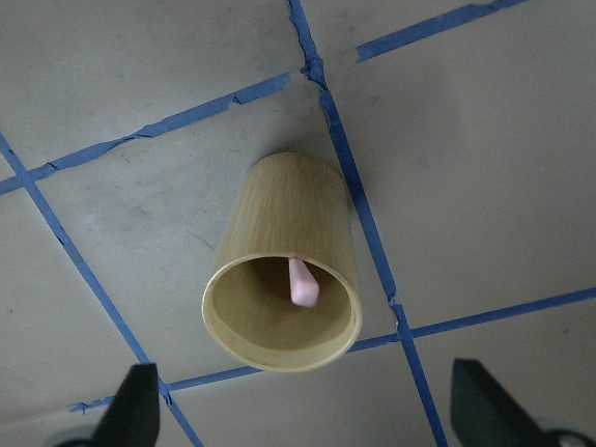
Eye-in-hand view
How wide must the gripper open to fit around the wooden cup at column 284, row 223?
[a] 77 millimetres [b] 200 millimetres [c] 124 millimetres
a
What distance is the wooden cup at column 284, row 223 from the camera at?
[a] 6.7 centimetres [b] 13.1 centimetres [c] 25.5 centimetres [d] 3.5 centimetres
c
